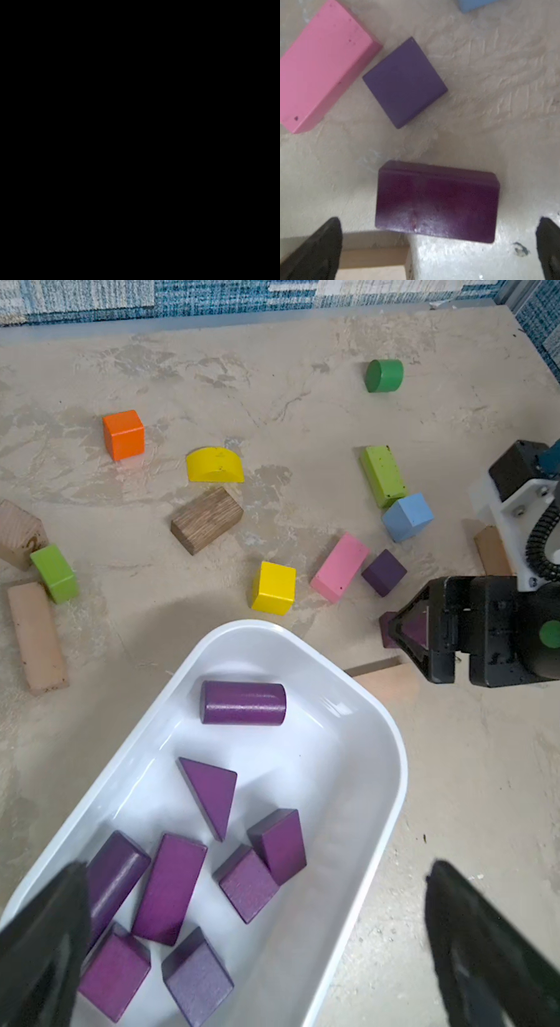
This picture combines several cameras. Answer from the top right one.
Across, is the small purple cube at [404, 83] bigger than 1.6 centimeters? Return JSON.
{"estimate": true}

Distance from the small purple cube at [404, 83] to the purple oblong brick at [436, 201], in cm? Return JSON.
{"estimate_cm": 5.7}

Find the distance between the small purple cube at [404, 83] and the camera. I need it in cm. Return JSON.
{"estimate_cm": 10.6}

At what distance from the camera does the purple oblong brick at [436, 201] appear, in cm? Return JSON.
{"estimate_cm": 11.0}

